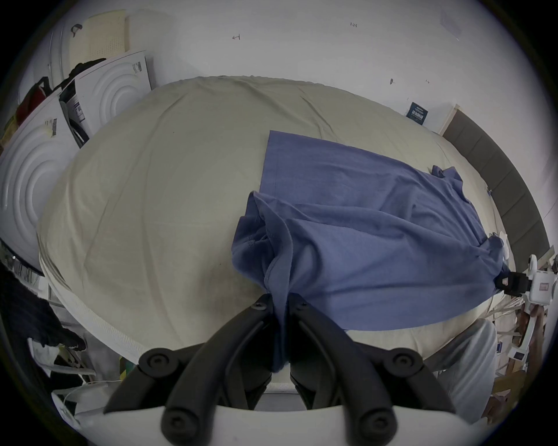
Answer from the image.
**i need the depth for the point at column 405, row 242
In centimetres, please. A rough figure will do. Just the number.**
18

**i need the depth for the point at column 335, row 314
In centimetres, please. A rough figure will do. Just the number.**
14

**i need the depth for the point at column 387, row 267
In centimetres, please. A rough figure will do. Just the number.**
17

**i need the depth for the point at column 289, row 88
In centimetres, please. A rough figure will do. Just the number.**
50

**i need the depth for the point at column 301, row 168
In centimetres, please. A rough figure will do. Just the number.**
23

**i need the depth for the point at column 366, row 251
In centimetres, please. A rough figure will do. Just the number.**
17

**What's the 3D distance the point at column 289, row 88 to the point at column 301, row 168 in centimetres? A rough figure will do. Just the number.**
52

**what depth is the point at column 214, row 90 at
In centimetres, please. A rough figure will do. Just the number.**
45

